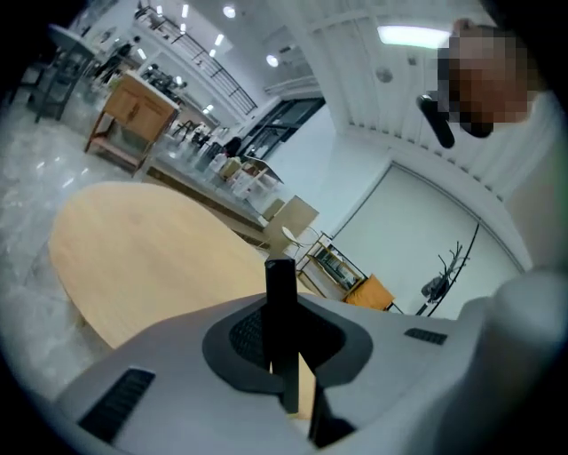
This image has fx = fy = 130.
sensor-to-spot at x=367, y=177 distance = 6.1 ft
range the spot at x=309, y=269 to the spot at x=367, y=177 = 5.7 ft
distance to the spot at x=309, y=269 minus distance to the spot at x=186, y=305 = 5.6 ft
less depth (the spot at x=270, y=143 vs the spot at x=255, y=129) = the spot at x=270, y=143
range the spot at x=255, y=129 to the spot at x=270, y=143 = 7.0 ft
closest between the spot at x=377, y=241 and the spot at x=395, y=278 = the spot at x=395, y=278
